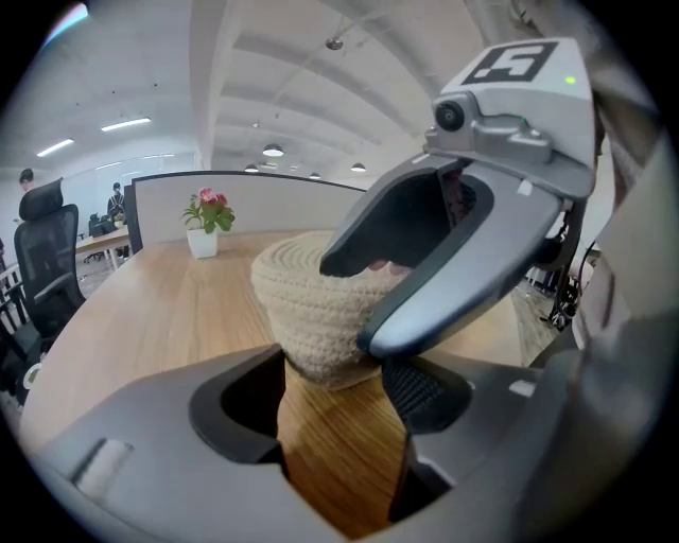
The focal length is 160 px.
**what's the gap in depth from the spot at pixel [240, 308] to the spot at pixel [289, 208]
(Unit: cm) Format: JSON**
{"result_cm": 51.2}

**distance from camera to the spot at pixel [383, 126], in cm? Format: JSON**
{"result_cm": 399.6}

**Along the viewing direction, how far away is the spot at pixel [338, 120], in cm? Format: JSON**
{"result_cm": 388.9}

